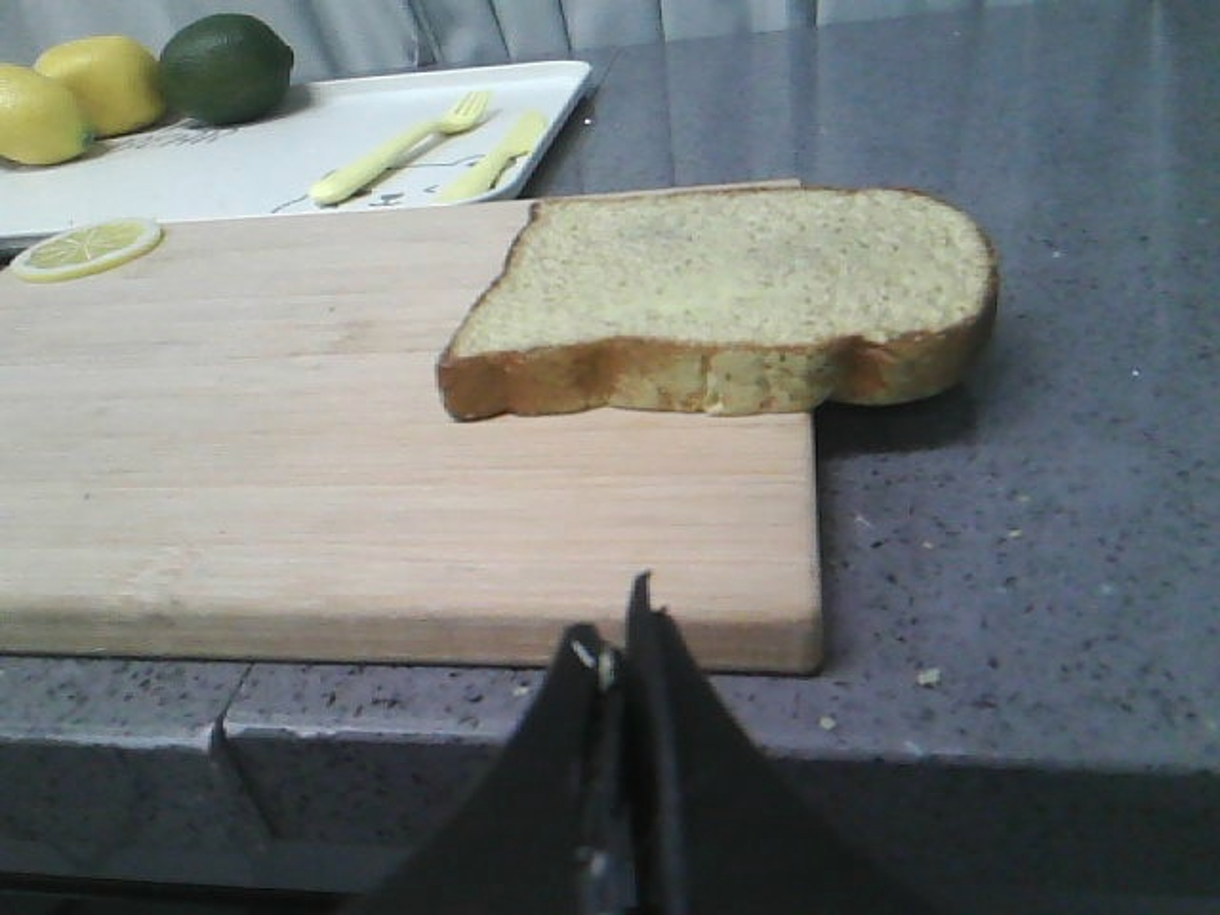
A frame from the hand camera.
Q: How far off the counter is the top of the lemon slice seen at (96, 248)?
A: 2.1cm
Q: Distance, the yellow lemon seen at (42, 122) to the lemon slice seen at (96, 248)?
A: 24.4cm
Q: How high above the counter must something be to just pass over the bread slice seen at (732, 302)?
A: 3.4cm
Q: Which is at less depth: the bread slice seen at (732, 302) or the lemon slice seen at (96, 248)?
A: The bread slice
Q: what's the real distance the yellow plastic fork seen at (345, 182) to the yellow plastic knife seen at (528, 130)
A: 10.8cm
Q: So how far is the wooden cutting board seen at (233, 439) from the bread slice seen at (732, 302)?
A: 14.0cm
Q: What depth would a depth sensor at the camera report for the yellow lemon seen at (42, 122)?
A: 56.6cm
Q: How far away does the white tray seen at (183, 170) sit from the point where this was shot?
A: 54.0cm
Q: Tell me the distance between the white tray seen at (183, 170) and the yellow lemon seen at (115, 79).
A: 12.9cm
